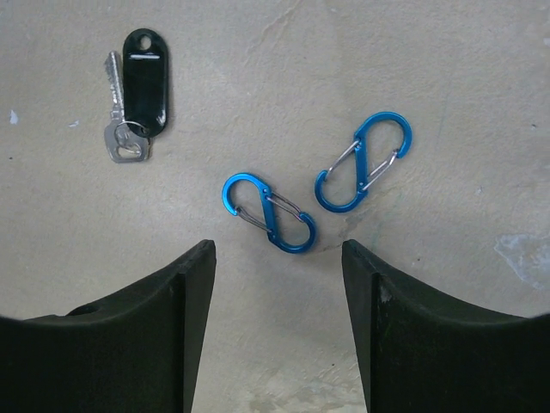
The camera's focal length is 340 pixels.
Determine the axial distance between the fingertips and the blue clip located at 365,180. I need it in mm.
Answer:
24 mm
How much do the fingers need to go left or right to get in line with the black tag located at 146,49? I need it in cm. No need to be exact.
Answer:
6 cm left
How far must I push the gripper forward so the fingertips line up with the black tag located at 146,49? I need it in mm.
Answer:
74 mm
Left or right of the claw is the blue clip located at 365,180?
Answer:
right
